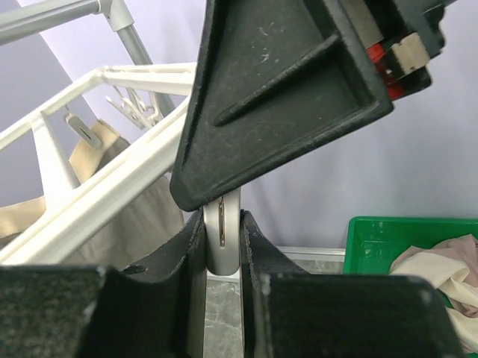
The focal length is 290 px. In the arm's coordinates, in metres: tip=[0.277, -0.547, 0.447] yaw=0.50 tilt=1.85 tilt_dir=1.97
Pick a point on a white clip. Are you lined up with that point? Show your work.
White clip: at (222, 210)
Going straight down, the gripper lands at: (226, 215)
Error right in the image ≈ 0.008 m
Error up in the image ≈ -0.024 m
Image right, in the arm's axes = (cos(yaw), sin(yaw)) = (cos(0.50), sin(0.50)) = (0.878, 0.479)
Image up, in the arm's axes = (-sin(yaw), cos(yaw)) = (-0.479, 0.878)
Move = error right * image right + error up * image up = 0.008 * (0.878, 0.479) + (-0.024) * (-0.479, 0.878) = (0.019, -0.017) m
Target = tip + move = (0.277, -0.547) + (0.019, -0.017) = (0.296, -0.564) m
Distance to move = sqrt(0.019^2 + (-0.017)^2) = 0.025 m
Lined up (within 0.02 m)? 0.025 >= 0.02, so no
